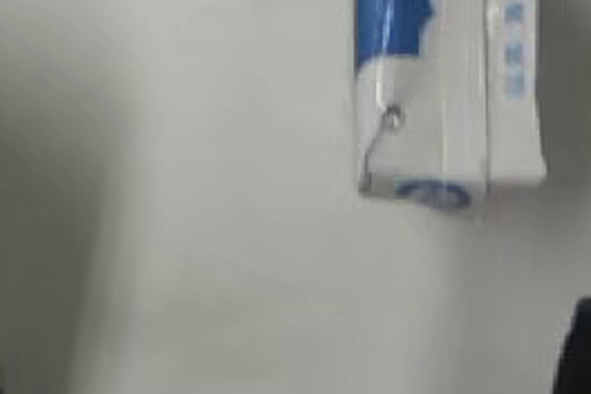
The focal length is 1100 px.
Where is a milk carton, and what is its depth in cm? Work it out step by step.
Pixel: (448, 16)
Endpoints: (355, 21), (538, 18)
Size in the image = √((538 - 355)² + (21 - 18)²) = 183 px
Real size ≈ 2.9 cm
Distance = focal length · real size / size in the image = 1100 · 2.9 / 183 = 17.4 cm
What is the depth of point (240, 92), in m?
0.283
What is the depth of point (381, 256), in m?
0.276
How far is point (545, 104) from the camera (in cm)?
27.3
